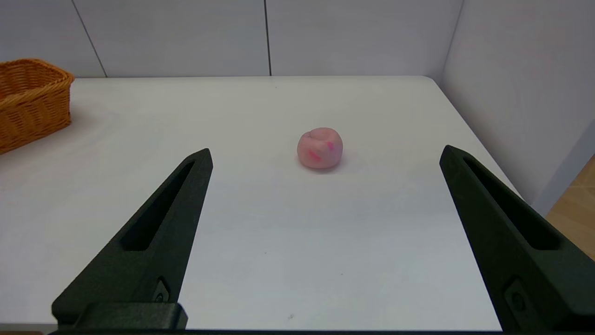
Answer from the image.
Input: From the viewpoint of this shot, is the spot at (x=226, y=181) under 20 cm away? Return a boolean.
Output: false
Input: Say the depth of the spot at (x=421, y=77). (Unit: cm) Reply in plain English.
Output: The spot at (x=421, y=77) sits 65.2 cm from the camera.
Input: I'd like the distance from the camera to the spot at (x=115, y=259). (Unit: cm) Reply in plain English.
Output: The depth of the spot at (x=115, y=259) is 7.2 cm.
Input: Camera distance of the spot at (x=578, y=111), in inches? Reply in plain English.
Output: The camera is separated from the spot at (x=578, y=111) by 12.8 in.
